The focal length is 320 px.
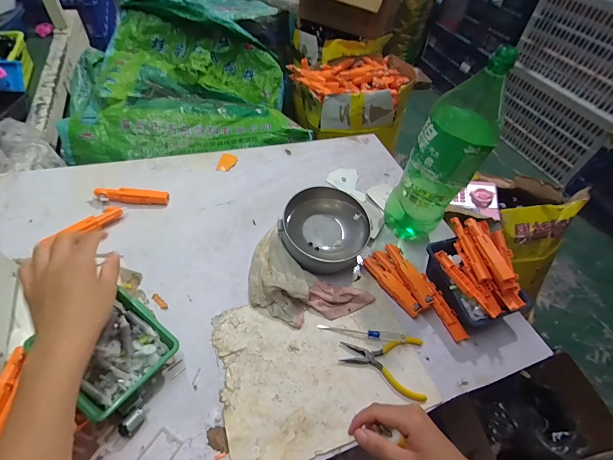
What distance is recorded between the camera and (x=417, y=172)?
0.51 metres

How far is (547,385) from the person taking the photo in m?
0.85

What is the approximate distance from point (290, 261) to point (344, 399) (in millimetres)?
206

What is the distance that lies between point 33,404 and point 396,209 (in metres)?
0.54

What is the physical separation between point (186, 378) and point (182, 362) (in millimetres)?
21

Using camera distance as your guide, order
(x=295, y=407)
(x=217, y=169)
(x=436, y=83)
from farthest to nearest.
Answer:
(x=436, y=83), (x=217, y=169), (x=295, y=407)

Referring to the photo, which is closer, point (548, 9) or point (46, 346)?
point (46, 346)

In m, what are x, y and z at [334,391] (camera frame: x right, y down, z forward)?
(0.037, 0.213, 0.418)

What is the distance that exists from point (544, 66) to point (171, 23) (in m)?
1.56

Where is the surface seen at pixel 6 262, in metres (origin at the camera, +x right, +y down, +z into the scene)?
(-0.406, 0.044, 0.429)

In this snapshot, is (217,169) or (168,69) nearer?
(217,169)

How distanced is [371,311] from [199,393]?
0.27 m

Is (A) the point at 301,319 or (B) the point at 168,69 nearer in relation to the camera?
(A) the point at 301,319

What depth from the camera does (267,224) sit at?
0.58 metres

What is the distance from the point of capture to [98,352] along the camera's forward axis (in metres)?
0.37

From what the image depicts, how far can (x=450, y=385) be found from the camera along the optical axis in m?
0.44

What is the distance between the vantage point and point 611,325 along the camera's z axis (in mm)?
1189

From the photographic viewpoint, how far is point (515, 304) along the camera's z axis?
459 millimetres

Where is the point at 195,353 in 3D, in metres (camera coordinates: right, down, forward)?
(-0.149, 0.166, 0.427)

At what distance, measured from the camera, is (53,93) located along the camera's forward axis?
789 mm

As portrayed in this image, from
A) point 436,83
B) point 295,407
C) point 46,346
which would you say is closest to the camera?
point 46,346

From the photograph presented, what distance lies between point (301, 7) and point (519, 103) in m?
1.27

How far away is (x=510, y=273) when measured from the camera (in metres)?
0.46
